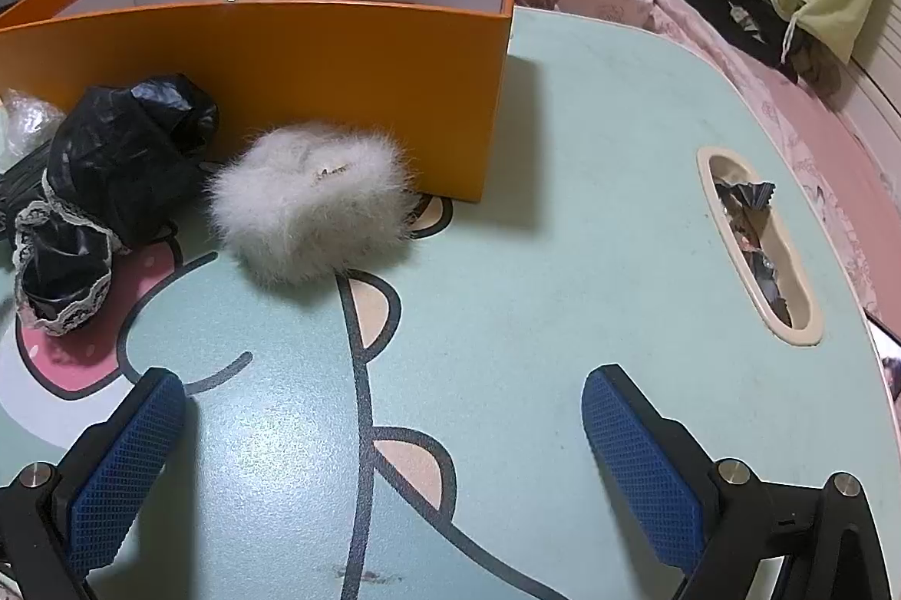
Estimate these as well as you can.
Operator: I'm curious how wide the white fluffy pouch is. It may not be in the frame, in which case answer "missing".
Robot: 5.7cm
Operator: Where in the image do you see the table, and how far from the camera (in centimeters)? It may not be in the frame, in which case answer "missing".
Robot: (576, 252), 14.1cm
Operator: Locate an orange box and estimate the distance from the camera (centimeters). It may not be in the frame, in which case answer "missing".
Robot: (262, 76), 13.2cm
